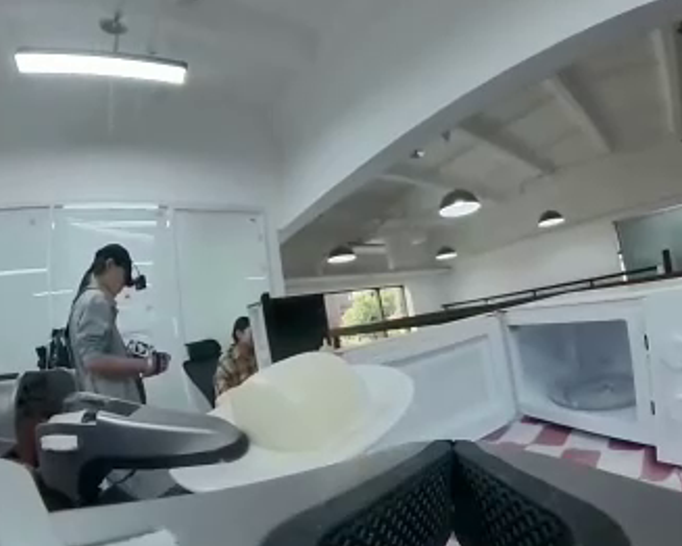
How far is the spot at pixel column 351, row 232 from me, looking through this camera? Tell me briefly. 5.7 metres from the camera.
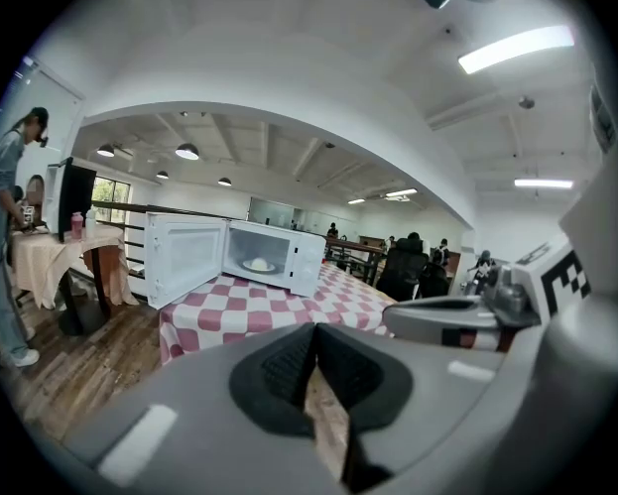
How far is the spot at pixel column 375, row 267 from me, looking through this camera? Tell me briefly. 2.0 metres from the camera.
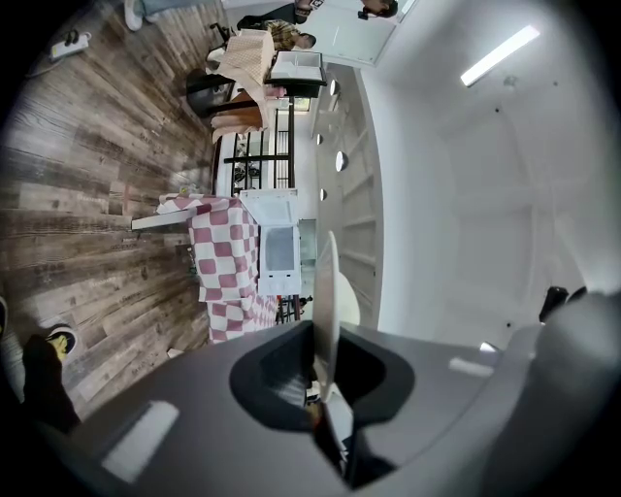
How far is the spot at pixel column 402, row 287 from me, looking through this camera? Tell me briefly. 2.1 metres from the camera.
